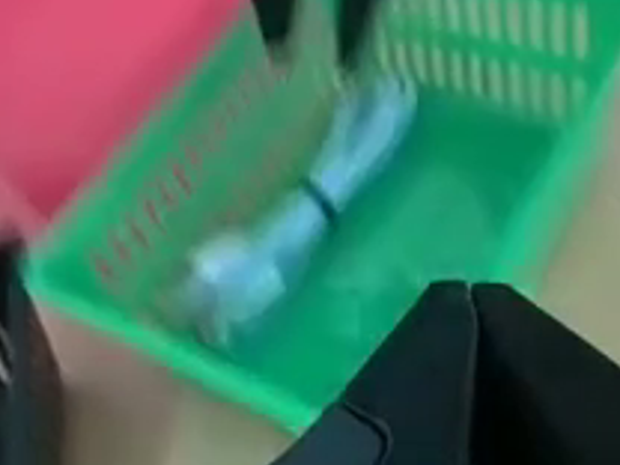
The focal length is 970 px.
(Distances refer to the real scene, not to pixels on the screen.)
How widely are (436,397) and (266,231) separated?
21.1cm

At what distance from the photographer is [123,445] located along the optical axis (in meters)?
0.282

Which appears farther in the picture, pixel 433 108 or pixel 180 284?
pixel 433 108

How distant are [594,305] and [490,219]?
4.3 centimetres

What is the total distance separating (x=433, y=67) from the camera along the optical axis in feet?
1.040

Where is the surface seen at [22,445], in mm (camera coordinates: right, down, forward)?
(-66, 48, 228)

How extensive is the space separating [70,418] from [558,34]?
184 millimetres

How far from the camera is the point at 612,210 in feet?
0.936

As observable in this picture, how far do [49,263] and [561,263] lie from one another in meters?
0.142

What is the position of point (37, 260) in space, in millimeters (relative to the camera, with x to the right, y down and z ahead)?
(-69, 7, 252)

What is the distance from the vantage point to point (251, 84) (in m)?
0.295

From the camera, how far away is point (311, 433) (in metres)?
0.072

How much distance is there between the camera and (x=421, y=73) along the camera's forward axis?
1.054 feet

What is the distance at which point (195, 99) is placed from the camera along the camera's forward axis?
0.280m

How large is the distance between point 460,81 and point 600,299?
3.46 inches

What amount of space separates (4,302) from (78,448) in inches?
1.86

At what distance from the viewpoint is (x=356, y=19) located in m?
0.227

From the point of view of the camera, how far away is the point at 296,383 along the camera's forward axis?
0.276 metres

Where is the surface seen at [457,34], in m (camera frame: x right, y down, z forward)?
(0.047, -0.063, 0.303)
